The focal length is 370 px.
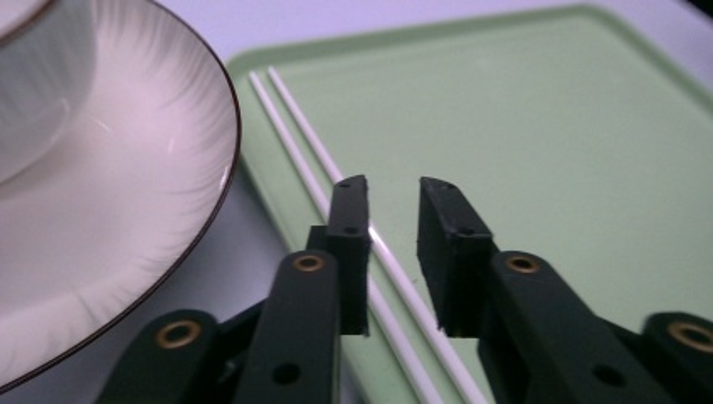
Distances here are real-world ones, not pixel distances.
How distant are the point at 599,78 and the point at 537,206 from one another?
0.544ft

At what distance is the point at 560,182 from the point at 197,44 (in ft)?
0.684

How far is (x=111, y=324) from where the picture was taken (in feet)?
0.312

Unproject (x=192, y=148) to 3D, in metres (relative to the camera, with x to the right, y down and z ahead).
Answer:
(-0.068, -0.022, 0.152)

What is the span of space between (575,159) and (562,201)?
0.135 ft

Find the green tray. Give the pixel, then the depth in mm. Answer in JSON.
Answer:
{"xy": [547, 127], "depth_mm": 241}

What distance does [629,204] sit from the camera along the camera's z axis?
0.224m

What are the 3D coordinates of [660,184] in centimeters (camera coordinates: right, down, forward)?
(20.3, -1.2, 24.2)

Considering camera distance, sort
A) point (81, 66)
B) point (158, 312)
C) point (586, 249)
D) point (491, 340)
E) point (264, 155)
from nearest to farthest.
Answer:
1. point (491, 340)
2. point (81, 66)
3. point (158, 312)
4. point (264, 155)
5. point (586, 249)

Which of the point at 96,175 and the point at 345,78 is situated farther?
the point at 345,78

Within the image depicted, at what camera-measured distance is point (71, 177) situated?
0.467 ft

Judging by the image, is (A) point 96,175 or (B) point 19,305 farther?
(A) point 96,175

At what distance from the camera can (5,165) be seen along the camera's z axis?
0.100 metres

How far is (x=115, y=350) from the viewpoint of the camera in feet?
0.407

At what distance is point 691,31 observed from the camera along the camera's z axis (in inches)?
15.99

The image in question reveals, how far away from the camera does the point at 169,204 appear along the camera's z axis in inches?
5.54

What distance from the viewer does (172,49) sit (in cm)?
16.4

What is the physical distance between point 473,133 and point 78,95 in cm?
18.9
